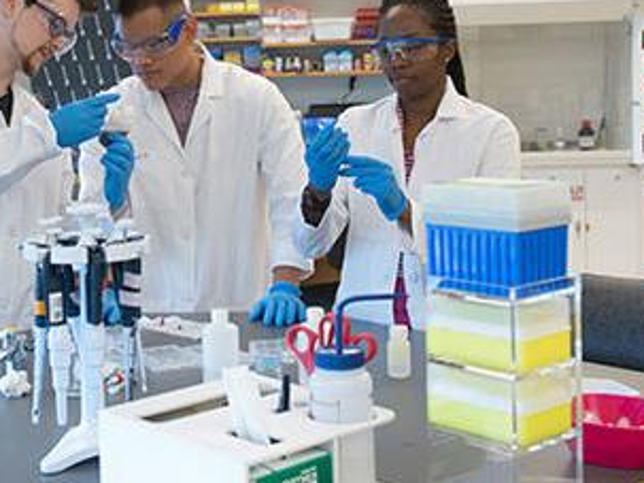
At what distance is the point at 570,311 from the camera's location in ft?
3.88

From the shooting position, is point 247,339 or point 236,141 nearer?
point 247,339

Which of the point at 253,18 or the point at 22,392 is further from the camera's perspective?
the point at 253,18

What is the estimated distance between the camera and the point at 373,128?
2.64 meters

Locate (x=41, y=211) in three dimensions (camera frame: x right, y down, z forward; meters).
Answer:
(-0.67, -0.07, 2.59)

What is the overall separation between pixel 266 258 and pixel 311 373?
1635mm

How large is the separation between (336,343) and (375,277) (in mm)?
1172

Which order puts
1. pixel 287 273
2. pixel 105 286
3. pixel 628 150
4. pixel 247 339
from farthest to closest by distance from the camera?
pixel 628 150 > pixel 287 273 > pixel 247 339 > pixel 105 286

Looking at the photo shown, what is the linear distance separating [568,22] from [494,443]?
6.48 m

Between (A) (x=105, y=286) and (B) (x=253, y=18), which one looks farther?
(B) (x=253, y=18)

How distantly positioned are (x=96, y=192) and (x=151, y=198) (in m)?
0.24

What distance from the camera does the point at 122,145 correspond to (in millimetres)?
2428

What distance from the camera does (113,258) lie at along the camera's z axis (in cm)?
157

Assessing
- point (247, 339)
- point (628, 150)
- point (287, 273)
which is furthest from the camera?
point (628, 150)

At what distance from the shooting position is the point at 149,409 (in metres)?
1.32

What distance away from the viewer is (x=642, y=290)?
2.26m

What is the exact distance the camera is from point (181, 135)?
284cm

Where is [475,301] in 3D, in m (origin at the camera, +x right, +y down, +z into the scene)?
(0.16, 0.06, 1.16)

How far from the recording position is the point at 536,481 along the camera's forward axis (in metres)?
1.28

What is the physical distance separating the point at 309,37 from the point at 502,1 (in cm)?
128

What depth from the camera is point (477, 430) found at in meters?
1.17

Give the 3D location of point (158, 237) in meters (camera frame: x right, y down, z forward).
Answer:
(-0.41, -0.01, 2.75)

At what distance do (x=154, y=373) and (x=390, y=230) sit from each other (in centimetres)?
78
